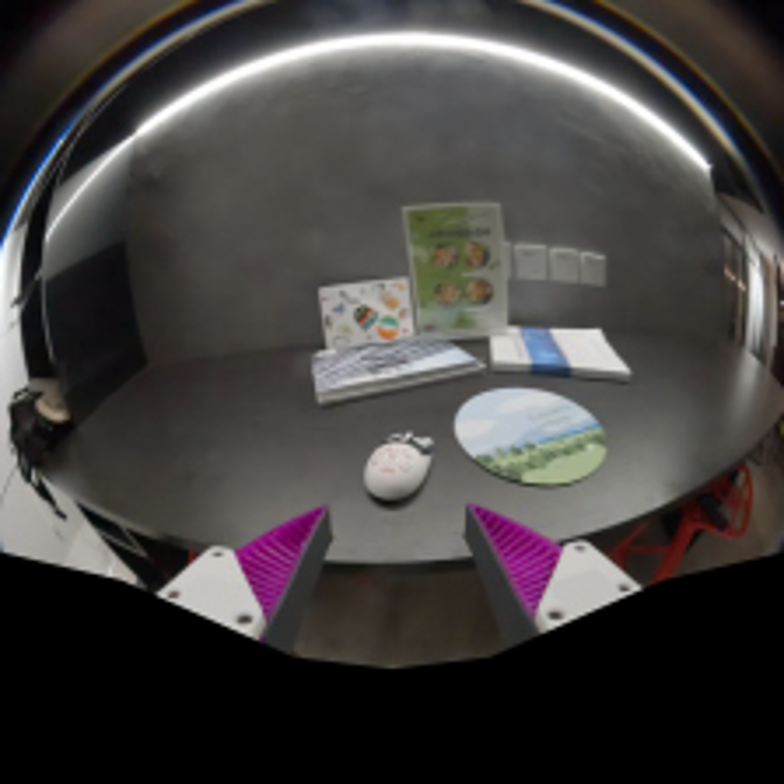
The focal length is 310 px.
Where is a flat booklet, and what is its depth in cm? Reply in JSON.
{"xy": [393, 369], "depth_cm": 56.8}
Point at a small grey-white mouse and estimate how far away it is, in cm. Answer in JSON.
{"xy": [397, 467], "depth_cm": 30.2}
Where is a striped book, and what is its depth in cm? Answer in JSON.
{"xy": [561, 351], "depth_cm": 57.2}
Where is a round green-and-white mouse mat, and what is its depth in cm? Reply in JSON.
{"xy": [533, 435], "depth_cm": 37.2}
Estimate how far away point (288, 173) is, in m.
0.583
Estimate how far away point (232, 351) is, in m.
0.808
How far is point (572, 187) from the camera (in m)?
0.564
